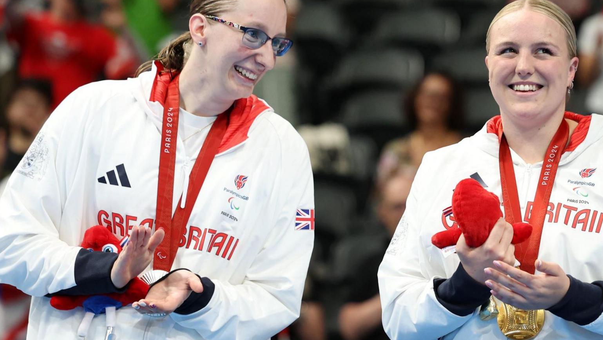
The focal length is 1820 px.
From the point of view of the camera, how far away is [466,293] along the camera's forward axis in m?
5.46

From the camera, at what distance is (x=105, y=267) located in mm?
5645

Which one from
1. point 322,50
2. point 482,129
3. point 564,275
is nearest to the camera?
point 564,275

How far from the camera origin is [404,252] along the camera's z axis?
20.2 ft

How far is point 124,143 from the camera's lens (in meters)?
6.13

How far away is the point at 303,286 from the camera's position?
6.27 metres

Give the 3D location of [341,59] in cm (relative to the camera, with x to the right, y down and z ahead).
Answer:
(38, -107, 1766)

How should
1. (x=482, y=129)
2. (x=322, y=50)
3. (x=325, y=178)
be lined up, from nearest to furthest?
(x=482, y=129), (x=325, y=178), (x=322, y=50)

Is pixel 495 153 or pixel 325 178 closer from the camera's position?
pixel 495 153

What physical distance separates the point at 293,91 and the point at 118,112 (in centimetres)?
912

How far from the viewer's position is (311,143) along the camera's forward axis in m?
14.4

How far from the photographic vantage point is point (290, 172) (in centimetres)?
635

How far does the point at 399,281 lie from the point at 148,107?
1.05 meters

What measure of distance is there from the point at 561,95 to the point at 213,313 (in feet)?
4.52

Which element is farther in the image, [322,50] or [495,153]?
[322,50]

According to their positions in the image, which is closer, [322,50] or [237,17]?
[237,17]

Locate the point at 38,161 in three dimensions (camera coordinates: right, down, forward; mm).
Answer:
(-874, -29, 6074)

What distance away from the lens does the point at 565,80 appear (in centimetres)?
611

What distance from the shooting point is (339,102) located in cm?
1720

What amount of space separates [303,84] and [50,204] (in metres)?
10.1

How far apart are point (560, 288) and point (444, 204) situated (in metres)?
0.83

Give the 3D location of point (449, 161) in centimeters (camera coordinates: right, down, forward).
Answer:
(51, -3, 626)

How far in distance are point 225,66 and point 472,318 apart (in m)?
1.23
